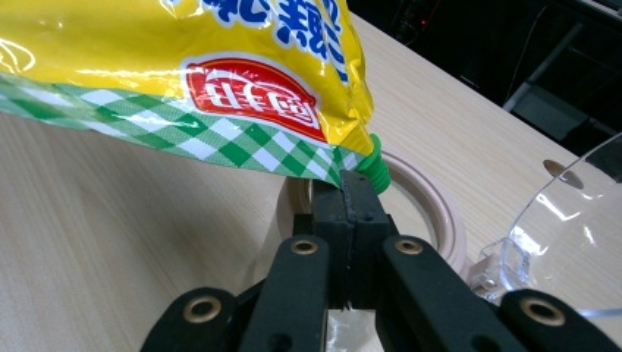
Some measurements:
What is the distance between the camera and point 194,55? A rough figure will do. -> 0.08 metres
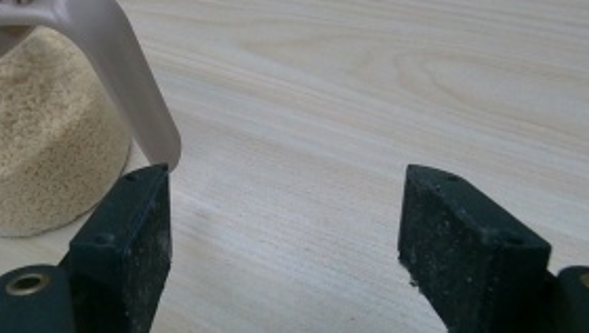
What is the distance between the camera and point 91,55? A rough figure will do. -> 0.12 metres
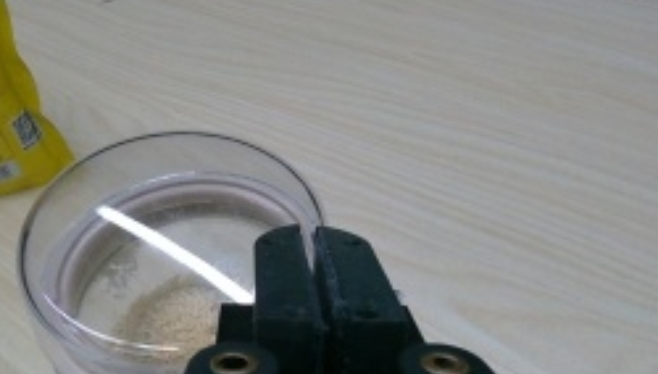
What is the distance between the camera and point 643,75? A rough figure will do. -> 0.40 metres
